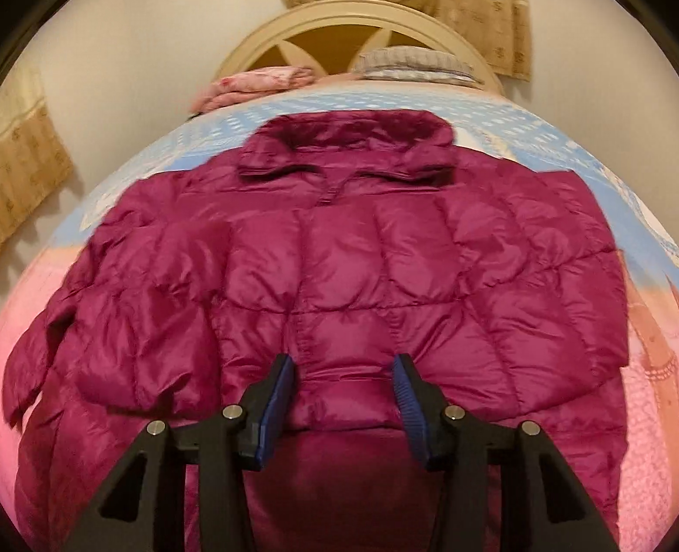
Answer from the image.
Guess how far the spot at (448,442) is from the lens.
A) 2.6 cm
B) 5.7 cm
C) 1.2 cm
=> B
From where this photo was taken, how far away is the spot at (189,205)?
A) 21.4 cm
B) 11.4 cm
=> A
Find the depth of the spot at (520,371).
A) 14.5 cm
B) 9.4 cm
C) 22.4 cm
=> B
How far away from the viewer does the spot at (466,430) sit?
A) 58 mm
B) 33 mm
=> A
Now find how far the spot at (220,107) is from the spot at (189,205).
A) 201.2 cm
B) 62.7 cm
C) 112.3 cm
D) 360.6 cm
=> C
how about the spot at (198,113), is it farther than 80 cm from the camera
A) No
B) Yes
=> B
